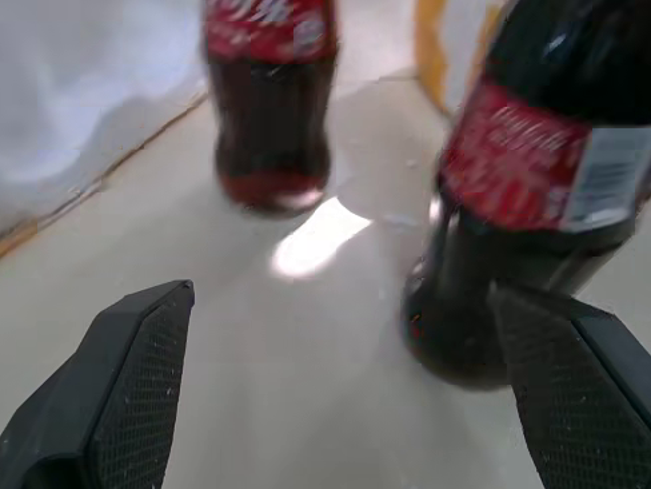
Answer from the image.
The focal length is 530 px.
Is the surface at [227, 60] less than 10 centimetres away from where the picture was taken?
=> no
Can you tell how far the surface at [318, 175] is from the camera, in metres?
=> Close to 0.249 metres.
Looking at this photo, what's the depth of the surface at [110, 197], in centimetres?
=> Roughly 26.0 centimetres.
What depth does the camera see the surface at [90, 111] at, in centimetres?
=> Maybe 24.7 centimetres.
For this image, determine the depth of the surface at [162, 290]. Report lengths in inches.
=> Depth: 3.7 inches.
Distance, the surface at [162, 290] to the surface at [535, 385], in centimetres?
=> Around 6.6 centimetres.
